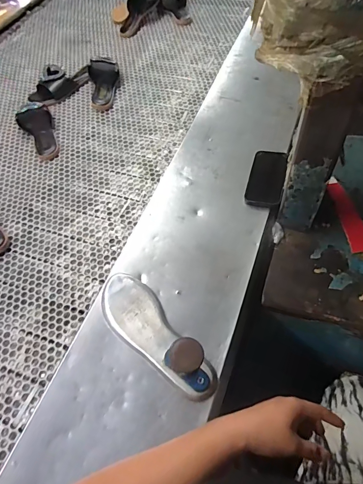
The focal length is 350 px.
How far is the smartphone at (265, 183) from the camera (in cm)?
73.9
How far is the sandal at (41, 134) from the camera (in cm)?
90.9
